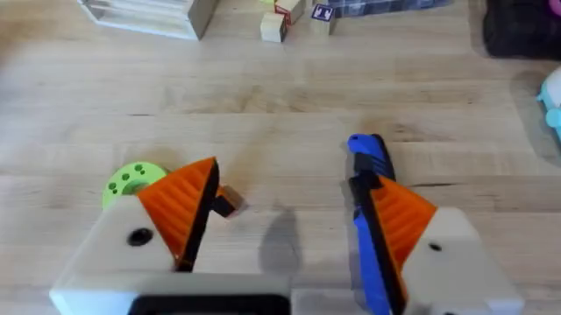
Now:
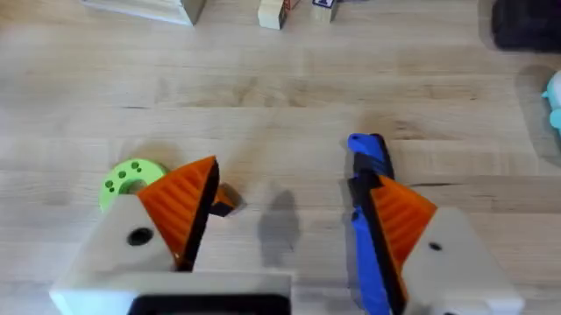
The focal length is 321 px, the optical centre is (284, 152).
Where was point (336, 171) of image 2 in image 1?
[336, 173]
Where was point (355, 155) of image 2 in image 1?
[355, 155]
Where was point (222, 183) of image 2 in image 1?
[224, 185]
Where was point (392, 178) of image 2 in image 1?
[392, 178]
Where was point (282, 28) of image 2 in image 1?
[283, 41]
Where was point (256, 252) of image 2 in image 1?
[257, 254]
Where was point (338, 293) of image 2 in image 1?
[340, 294]
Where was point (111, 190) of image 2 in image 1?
[114, 192]
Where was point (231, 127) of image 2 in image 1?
[234, 132]
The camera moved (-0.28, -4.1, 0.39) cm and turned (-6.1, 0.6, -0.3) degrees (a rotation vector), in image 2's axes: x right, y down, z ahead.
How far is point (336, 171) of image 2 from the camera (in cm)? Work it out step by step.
Same point in image 1: (336, 173)
Lens distortion: small
With the camera's turn undone = (336, 173) rotated by (6.1, -0.6, 0.3) degrees = (332, 139)
Shift in y = 139 − 171 = -32 px
Pixels from centre = 139 − 152 = -13 px
Depth = (focal length × move down − pixels from centre × move ahead) ÷ shift = (321 × (-4.1) − (-13) × 0.39) ÷ (-32) = (-1316.1 − (-5.07)) ÷ (-32) = -1311.03 ÷ (-32) = 41.0 cm
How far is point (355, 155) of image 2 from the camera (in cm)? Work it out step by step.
Same point in image 1: (355, 155)
Lens distortion: small
With the camera's turn undone = (355, 155) rotated by (6.1, -0.6, 0.3) degrees = (352, 121)
Shift in y = 121 − 155 = -34 px
Pixels from centre = 121 − 152 = -31 px
Depth = (focal length × move down − pixels from centre × move ahead) ÷ shift = (321 × (-4.1) − (-31) × 0.39) ÷ (-34) = (-1316.1 − (-12.09)) ÷ (-34) = -1304.01 ÷ (-34) = 38.4 cm
